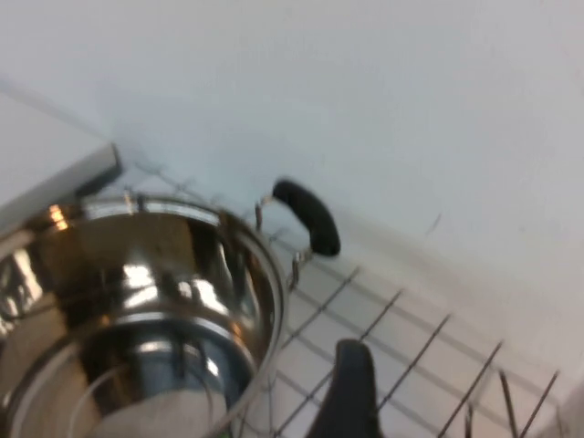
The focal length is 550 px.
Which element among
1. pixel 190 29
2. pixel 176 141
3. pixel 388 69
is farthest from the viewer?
pixel 176 141

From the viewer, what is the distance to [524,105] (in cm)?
36.4

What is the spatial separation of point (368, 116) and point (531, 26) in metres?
0.144

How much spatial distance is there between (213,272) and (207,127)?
199 mm

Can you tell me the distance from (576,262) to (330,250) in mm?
181

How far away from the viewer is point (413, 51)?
390 millimetres

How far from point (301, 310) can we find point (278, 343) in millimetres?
183

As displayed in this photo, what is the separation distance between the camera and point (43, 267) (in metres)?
0.438

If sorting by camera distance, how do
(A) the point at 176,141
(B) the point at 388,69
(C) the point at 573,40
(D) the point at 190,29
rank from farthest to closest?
(A) the point at 176,141 → (D) the point at 190,29 → (B) the point at 388,69 → (C) the point at 573,40

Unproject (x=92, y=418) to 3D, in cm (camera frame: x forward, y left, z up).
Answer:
(43.8, 15.5, -14.7)

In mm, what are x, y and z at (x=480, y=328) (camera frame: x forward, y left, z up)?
(503, -171, -88)

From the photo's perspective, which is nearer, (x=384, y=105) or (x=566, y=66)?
(x=566, y=66)

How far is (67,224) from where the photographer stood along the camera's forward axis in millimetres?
438

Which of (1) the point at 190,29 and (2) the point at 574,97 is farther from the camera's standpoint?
(1) the point at 190,29

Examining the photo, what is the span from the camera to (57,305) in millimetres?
458

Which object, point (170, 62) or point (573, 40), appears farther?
point (170, 62)

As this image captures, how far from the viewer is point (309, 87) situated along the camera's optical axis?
47.0 cm

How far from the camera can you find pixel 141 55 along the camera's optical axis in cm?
59.4

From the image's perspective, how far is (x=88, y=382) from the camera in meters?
0.460

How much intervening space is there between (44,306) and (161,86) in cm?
27.4

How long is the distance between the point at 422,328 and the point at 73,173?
19.72 inches

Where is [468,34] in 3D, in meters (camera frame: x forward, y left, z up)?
(0.359, -0.115, 0.127)

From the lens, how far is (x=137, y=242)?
0.463m
